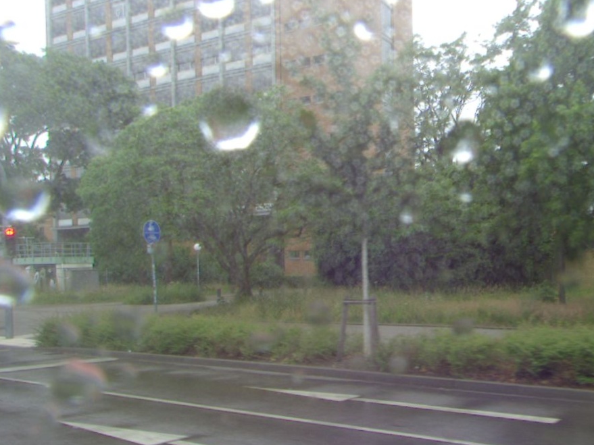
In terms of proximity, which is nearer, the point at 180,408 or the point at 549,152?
the point at 180,408

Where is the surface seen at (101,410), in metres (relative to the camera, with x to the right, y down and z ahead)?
(-2.39, 2.26, 8.43)

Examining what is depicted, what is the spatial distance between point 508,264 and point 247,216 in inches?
451

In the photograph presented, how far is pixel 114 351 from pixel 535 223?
11.1 metres

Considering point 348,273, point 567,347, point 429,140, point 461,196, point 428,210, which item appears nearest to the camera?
point 567,347

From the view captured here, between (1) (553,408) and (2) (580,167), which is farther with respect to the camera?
(2) (580,167)

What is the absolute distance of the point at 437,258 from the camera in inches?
1134

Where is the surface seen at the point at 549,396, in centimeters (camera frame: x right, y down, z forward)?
(344, 227, 856)

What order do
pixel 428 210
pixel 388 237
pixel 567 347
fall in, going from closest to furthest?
pixel 567 347, pixel 428 210, pixel 388 237

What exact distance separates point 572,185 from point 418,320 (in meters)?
5.79

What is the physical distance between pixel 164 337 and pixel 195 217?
10.3m

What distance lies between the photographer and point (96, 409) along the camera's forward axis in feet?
27.9

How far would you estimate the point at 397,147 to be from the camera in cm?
1165

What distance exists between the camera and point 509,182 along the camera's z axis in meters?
16.1

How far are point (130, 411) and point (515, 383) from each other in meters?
5.26

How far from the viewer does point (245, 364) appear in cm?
1229

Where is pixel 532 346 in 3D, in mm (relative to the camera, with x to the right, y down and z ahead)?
(3412, 1715, 9165)

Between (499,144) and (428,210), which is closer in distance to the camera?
(499,144)

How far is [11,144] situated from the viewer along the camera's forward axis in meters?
55.5

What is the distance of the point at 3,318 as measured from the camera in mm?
28432

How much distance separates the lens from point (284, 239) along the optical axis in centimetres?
2283

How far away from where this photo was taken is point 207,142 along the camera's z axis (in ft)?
75.4

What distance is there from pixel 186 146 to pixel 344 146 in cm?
1341
